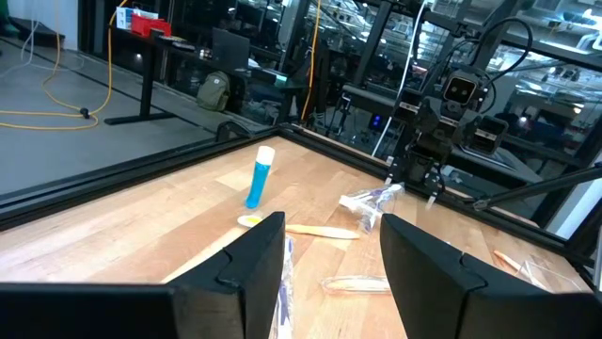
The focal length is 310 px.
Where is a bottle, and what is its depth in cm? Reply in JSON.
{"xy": [266, 152], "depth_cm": 42.9}
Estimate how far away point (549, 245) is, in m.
0.668
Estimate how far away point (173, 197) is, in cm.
41.8
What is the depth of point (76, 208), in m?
0.340
